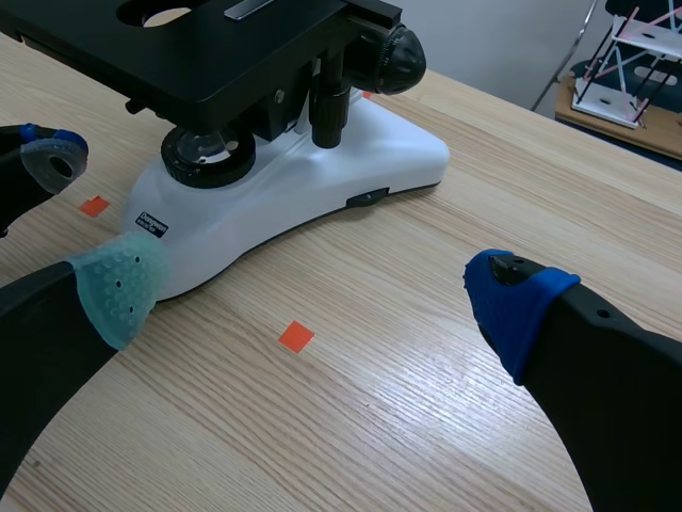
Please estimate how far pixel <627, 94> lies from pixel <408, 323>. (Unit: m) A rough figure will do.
1.08m

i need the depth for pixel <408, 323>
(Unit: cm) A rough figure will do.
32cm

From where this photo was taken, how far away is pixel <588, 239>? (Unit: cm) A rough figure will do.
39cm

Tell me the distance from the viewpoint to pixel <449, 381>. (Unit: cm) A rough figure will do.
30cm

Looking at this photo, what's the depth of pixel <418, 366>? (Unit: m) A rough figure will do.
0.30m

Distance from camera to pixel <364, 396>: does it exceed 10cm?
yes

